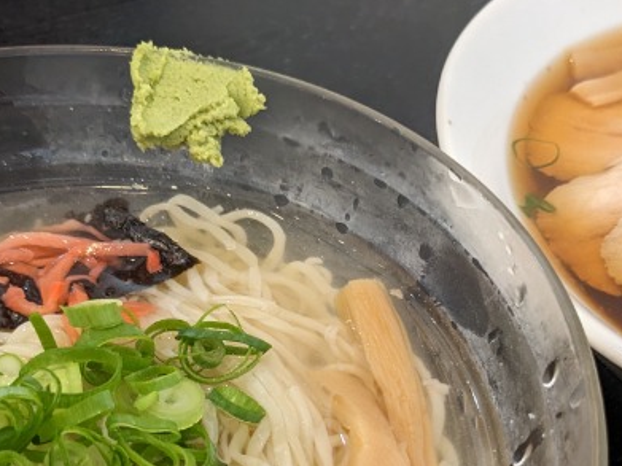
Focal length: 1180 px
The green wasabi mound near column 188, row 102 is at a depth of 27.1 centimetres.
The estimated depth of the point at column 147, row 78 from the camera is 27.1 centimetres.
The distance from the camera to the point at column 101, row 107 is 27.6 centimetres.
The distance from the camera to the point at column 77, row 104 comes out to 27.6 centimetres.
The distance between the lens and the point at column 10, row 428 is 20.7 centimetres.
